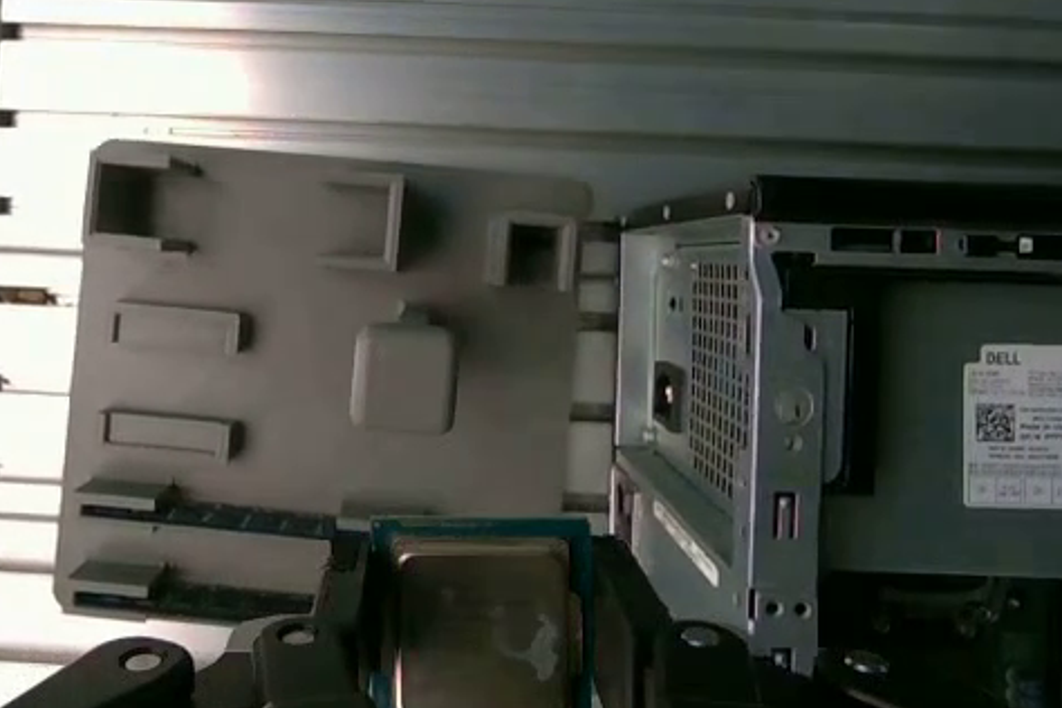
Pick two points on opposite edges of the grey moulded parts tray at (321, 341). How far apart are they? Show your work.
Physical size: about 21.7 cm
Opposite edges: (74, 373), (570, 414)
Apparent size = sqrt((570 - 74)^2 + (414 - 373)^2) = 498 px
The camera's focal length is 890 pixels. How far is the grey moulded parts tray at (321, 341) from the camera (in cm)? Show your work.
Depth = focal length * physical size / apparent size = 890 * 21.7 / 498 = 38.8 cm
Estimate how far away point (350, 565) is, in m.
0.138
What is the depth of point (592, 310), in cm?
39.1
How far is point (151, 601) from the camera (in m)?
0.366
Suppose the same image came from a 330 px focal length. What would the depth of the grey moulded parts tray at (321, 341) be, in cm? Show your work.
Depth = focal length * physical size / apparent size = 330 * 21.7 / 498 = 14.4 cm
